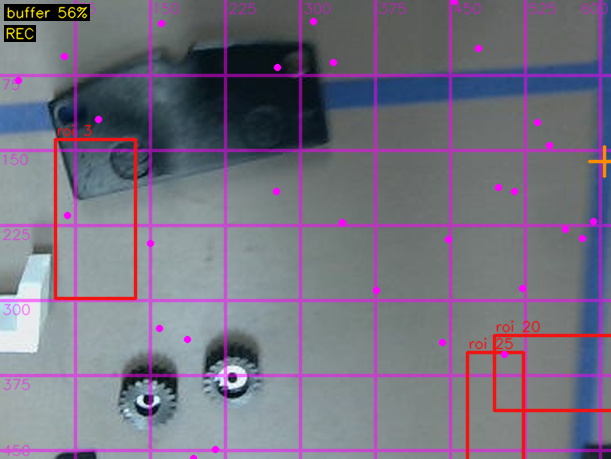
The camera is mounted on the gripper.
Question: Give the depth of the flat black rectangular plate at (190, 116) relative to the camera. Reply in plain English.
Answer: Its depth is about 25.7cm.

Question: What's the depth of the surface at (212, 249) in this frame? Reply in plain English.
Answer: Maybe 28.5cm.

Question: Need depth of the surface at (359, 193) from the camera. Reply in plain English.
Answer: The surface at (359, 193) sits about 28.6cm away.

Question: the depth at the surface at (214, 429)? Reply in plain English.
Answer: Roughly 31.0cm.

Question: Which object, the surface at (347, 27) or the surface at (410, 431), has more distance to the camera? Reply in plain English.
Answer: The surface at (410, 431) is further.

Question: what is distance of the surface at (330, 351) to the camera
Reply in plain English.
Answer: The depth is 30.6cm.

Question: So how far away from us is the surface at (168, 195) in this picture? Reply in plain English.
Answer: That's 27.6cm.

